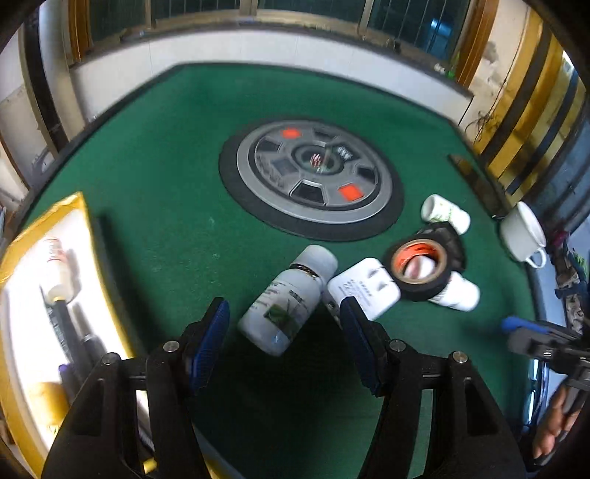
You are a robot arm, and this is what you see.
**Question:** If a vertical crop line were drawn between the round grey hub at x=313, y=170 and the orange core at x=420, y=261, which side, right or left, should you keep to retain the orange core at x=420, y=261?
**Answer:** Right

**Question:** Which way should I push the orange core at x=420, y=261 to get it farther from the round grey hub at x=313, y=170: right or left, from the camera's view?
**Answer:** Right

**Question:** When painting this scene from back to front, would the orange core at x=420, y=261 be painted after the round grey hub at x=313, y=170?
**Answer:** Yes

